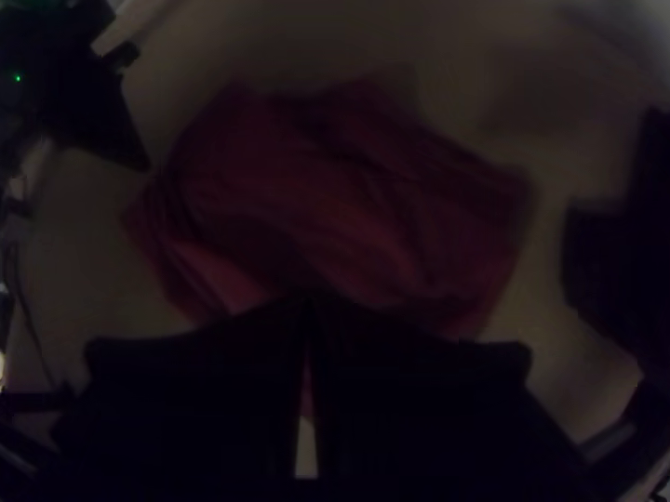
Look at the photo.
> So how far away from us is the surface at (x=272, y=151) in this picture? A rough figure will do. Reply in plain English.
The surface at (x=272, y=151) sits about 0.26 meters away.
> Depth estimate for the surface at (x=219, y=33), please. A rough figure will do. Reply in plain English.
Approximately 0.33 meters.
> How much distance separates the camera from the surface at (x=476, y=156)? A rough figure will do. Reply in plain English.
The surface at (x=476, y=156) sits about 0.23 meters away.
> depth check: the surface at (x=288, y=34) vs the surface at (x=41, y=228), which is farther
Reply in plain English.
The surface at (x=41, y=228) is farther.
